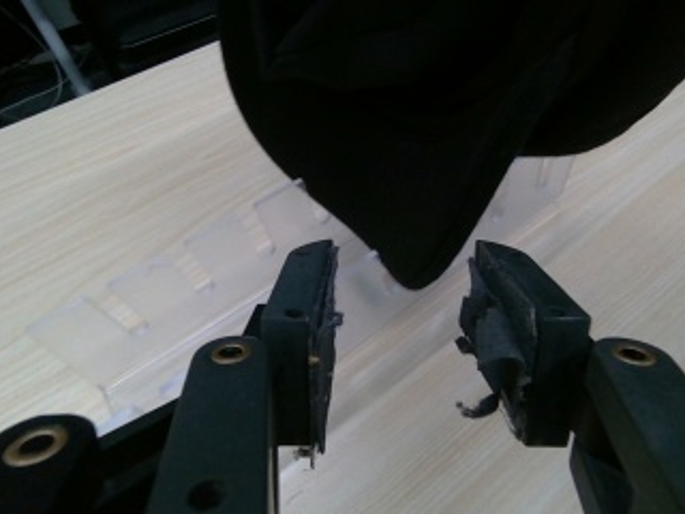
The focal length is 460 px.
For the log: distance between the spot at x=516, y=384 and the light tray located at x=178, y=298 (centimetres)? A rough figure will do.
approx 20 cm
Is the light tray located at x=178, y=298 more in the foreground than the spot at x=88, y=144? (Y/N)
Y.
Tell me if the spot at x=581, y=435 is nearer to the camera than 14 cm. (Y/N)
Y.
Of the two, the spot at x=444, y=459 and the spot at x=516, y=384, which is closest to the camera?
Pretty sure it's the spot at x=516, y=384.
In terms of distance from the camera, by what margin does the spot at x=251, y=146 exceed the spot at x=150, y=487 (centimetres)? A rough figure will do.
I'd say 32 cm.
